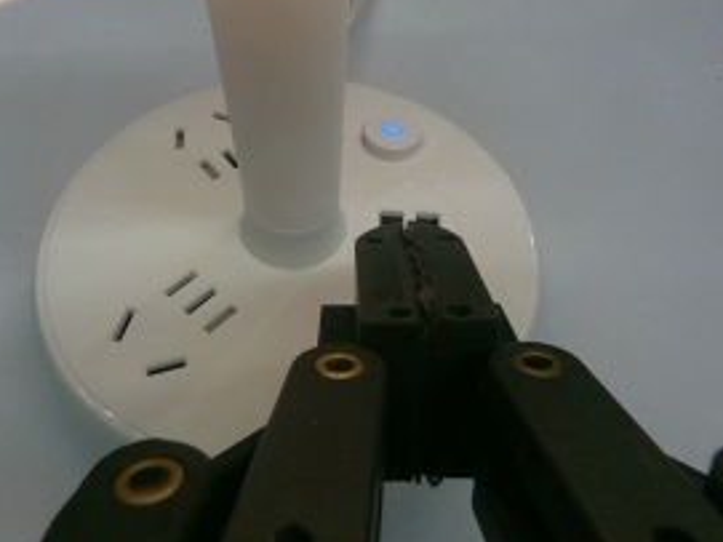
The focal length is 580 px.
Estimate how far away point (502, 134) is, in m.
0.203
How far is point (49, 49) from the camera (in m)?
0.222
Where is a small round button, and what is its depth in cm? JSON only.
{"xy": [390, 134], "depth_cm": 15.3}
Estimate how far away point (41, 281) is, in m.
0.126
